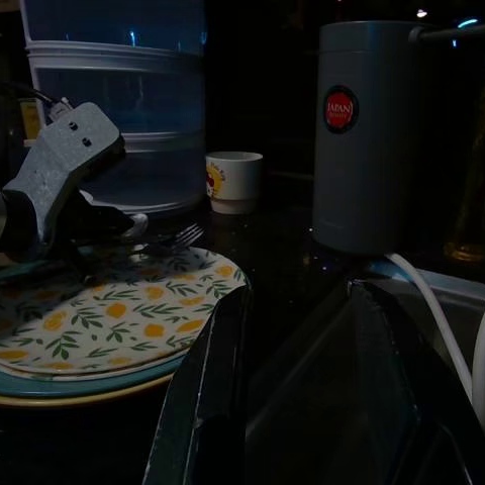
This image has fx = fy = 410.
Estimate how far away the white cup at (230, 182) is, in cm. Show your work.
Physical size ≈ 7.7 cm
Endpoints: (206, 182), (260, 182)
Size in the image = 260 - 206 = 54 px
Depth = focal length * physical size / size in the image = 410 * 7.7 / 54 = 58.5 cm
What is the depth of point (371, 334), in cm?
9.2
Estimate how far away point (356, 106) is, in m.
0.433
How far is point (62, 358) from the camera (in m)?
0.250
